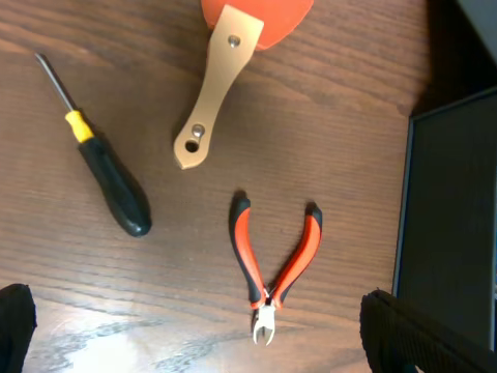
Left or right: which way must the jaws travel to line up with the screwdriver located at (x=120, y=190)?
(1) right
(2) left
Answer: (2)
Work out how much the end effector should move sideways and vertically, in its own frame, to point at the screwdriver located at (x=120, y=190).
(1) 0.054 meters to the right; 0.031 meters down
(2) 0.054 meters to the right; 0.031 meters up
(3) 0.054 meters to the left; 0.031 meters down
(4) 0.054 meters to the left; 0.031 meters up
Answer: (3)
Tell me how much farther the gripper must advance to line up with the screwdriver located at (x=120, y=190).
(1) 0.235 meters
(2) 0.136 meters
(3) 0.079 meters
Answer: (2)
